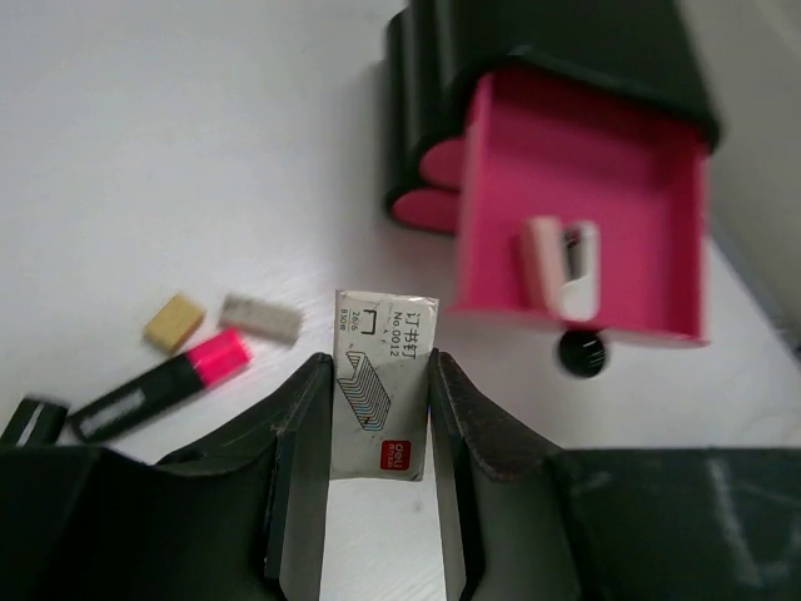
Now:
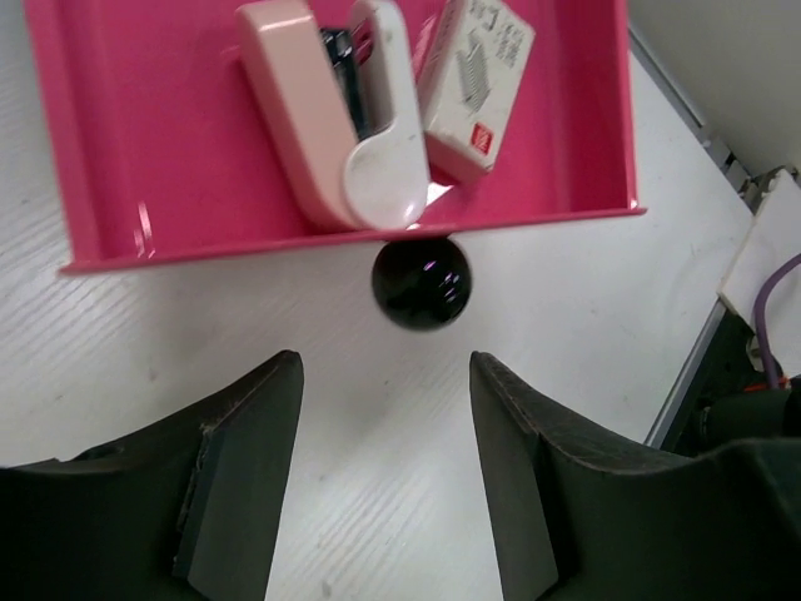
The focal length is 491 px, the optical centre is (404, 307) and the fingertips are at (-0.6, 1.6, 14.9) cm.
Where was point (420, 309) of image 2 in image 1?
[577, 363]
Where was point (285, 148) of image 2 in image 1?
[532, 277]
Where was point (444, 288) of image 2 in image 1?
[591, 358]
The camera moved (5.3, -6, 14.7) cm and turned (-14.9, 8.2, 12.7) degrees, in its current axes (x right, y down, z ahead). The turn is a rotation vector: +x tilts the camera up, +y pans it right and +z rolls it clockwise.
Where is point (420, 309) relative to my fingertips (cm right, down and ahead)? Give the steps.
Match in image 1: (577, 363)
Lens distortion: small
With the camera's turn undone = (577, 363) rotated by (14.9, -8.2, -12.7) degrees = (497, 205)
Shift in y = 205 - 309 = -104 px
Pixels from centre = 205 - 307 = -102 px
Depth = (focal length * move down - pixels from centre * move ahead) / shift = (491 * (-6) - (-102) * 14.7) / (-104) = (-2946 - (-1499.4)) / (-104) = -1446.6 / (-104) = 13.9 cm
Right of the camera = (x - centre x) * depth / focal length = (420 - 404) * 13.9 / 491 = 0.5 cm
Down from the camera = (y - centre y) * depth / focal length = (309 - 307) * 13.9 / 491 = 0.1 cm
Offset = (right, down, depth) - fingertips = (0.5, 0.1, 13.9) - (-0.6, 1.6, 14.9) = (1.1, -1.5, -1.0) cm
If I closed now, would that point be between the fingertips? maybe
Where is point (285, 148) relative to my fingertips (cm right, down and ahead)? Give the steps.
Match in image 1: (532, 277)
Lens distortion: small
With the camera's turn undone = (532, 277) rotated by (14.9, -8.2, -12.7) degrees = (440, 126)
Shift in x = 440 - 285 = 155 px
Pixels from centre = 440 - 404 = 36 px
Depth = (focal length * move right - pixels from centre * move ahead) / shift = (491 * 5.3 - 36 * 14.7) / 155 = (2602.3 - 529.2) / 155 = 2073.1 / 155 = 13.4 cm
Right of the camera = (x - centre x) * depth / focal length = (285 - 404) * 13.4 / 491 = -3.2 cm
Down from the camera = (y - centre y) * depth / focal length = (148 - 307) * 13.4 / 491 = -4.3 cm
Offset = (right, down, depth) - fingertips = (-3.2, -4.3, 13.4) - (-0.6, 1.6, 14.9) = (-2.6, -5.9, -1.5) cm
If I closed now, would that point be between the fingertips? no
